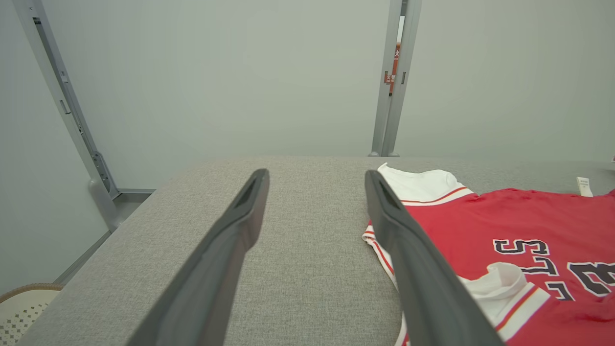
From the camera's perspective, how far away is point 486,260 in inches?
10.15

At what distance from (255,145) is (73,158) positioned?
19.21 inches

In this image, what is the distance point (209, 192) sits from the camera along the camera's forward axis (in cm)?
39.3

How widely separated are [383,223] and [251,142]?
76.9 centimetres

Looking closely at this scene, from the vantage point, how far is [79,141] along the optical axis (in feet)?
2.017

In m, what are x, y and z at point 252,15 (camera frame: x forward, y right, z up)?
(0.622, -0.147, 0.426)

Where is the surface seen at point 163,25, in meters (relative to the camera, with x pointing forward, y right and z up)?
(0.636, -0.400, 0.410)

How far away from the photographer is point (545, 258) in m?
0.258

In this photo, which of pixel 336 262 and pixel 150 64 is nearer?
pixel 336 262

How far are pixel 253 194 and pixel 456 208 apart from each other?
0.329 metres

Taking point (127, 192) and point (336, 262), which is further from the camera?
point (127, 192)

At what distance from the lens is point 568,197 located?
347 mm

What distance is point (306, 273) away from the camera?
0.256 m

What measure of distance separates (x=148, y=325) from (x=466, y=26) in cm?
85.4

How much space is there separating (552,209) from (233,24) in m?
0.784

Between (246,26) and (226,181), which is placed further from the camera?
(246,26)

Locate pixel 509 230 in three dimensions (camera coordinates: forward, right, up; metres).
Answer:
(0.293, 0.256, -0.073)

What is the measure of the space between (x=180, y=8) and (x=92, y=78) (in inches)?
14.77

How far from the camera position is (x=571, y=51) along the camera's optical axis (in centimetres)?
63.0

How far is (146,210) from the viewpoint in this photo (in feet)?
1.232

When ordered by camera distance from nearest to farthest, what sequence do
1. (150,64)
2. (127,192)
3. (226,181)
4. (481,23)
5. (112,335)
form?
(112,335) → (226,181) → (481,23) → (150,64) → (127,192)

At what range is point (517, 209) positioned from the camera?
327 mm

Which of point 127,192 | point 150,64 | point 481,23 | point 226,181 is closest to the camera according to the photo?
point 226,181
